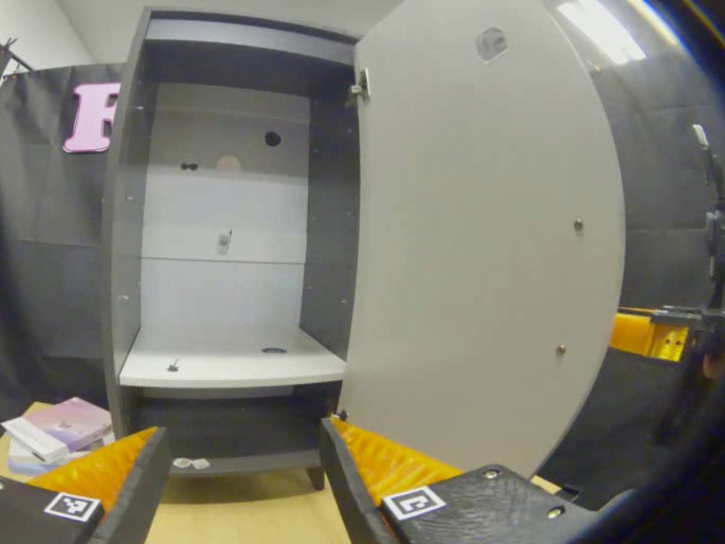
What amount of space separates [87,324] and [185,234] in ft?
1.700

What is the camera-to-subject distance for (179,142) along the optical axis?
59.5cm

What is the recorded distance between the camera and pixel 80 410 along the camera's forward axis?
0.535 meters

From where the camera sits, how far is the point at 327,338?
635 mm

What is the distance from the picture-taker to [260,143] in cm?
69.1

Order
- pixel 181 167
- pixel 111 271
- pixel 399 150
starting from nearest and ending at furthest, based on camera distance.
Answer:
1. pixel 111 271
2. pixel 399 150
3. pixel 181 167

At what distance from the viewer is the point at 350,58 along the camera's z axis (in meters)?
0.519

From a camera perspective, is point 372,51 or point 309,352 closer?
point 372,51

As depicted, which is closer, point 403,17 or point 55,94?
point 403,17

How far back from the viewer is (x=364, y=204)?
1.729 ft

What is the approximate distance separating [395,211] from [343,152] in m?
0.213

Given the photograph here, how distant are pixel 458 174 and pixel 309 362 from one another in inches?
15.89

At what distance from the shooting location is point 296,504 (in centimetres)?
54.9

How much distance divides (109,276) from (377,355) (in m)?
0.385

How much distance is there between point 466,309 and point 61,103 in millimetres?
1342

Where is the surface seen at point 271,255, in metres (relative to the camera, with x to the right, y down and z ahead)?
(-0.202, -0.041, 0.732)

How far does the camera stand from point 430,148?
39.3cm

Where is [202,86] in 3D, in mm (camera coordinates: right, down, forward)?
(-325, -486, 599)

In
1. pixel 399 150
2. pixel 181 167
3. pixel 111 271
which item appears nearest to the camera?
pixel 111 271

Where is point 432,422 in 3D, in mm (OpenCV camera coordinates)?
(98, 197, 364)

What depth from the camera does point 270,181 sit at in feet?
2.336

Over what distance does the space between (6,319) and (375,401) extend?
3.480 feet

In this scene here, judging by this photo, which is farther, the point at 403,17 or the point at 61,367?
the point at 61,367
